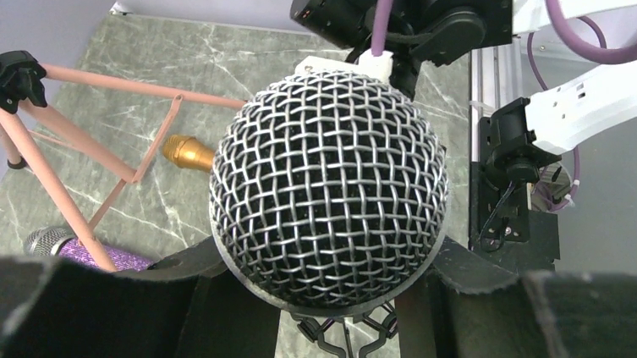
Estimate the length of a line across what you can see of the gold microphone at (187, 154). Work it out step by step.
Real size ≈ 4.7 cm
Edge pixels: (185, 167), (191, 136)
Size in pixels = √((191 - 185)² + (167 - 136)²) = 32 px
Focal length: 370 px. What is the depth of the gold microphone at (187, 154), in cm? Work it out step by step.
Distance from the camera = focal length · real size / size in pixels = 370 · 4.7 / 32 = 54.3 cm
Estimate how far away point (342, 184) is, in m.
0.074
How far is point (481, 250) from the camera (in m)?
0.507
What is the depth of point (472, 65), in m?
0.655
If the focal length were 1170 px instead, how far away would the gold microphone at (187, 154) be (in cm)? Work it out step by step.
Distance from the camera = focal length · real size / size in pixels = 1170 · 4.7 / 32 = 171.8 cm
